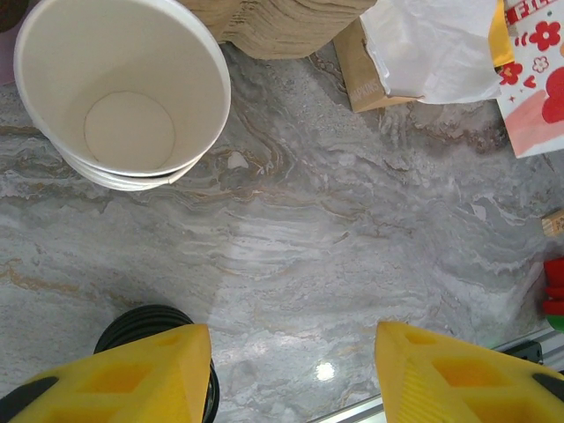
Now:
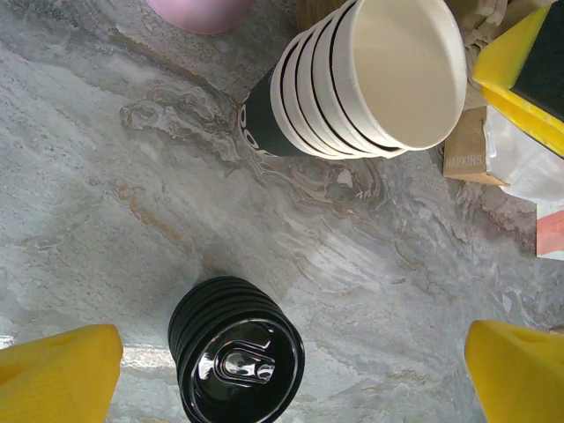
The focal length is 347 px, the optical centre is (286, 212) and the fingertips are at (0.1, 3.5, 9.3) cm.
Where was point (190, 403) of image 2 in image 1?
out of view
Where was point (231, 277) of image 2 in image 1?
[142, 306]
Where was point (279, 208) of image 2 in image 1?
[173, 220]
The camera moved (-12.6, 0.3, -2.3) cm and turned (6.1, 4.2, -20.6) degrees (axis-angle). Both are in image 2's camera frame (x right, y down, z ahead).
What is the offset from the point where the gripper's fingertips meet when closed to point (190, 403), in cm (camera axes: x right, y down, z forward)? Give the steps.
In image 1: out of view, so can't triangulate
Depth ≈ 21.9 cm
Right of the camera ≈ -6.1 cm
Down from the camera ≈ 12.2 cm
Offset = (right, down, depth) - fingertips = (-6.1, 12.2, 21.9) - (0.1, 3.5, 9.3) = (-6.2, 8.7, 12.6) cm
Would the fingertips close on that exact spot? no
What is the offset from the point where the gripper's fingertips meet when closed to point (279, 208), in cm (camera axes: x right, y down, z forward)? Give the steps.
In image 1: (173, 220)
Lens distortion: small
Corrected for the turn = (173, 220) rotated by (-6.1, -4.2, 20.6) degrees = (142, 211)
Disparity in x = 142 - 279 = -137 px
Pixels from centre = 142 - 286 = -144 px
Depth = (focal length × move right - pixels from centre × move ahead) / disparity = (347 × (-12.6) - (-144) × (-2.3)) / (-137) = (-4372.2 - 331.2) / (-137) = -4703.4 / (-137) = 34.3 cm
Right of the camera = (x - centre x) × depth / focal length = (279 - 286) × 34.3 / 347 = -0.7 cm
Down from the camera = (y - centre y) × depth / focal length = (208 - 212) × 34.3 / 347 = -0.4 cm
Offset = (right, down, depth) - fingertips = (-0.7, -0.4, 34.3) - (0.1, 3.5, 9.3) = (-0.8, -3.9, 25.0) cm
Would the fingertips close on that exact spot? no
